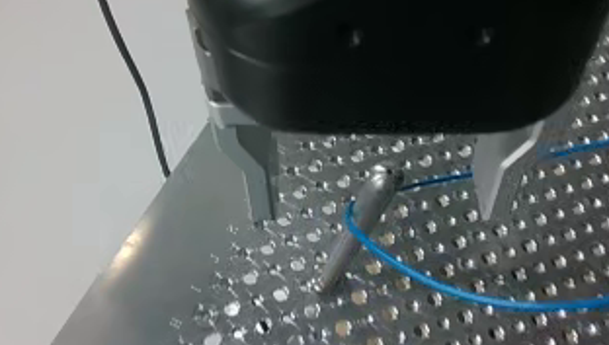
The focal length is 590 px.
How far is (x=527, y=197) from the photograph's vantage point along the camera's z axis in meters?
0.377

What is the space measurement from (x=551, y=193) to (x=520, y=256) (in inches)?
2.07

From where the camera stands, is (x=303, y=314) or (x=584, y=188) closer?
(x=303, y=314)

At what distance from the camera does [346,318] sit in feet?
1.096

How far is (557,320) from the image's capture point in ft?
1.128

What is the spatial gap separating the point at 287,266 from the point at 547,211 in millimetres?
170

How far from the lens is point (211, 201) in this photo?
35.4 centimetres

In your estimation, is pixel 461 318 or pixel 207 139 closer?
pixel 461 318

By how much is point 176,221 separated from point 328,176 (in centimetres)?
9.5

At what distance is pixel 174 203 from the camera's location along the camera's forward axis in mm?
351

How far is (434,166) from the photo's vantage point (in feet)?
1.239

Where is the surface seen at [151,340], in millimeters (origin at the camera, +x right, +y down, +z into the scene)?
(-82, 90, 320)

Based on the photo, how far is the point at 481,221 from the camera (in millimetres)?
365

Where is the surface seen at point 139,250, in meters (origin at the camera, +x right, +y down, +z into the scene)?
(-0.093, 0.044, 0.338)

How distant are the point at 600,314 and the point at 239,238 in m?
0.221

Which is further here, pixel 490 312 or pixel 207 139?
pixel 207 139

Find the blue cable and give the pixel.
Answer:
(457, 293)

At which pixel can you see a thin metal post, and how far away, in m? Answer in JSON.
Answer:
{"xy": [369, 201], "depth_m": 0.211}

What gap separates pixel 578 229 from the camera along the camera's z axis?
37.0cm
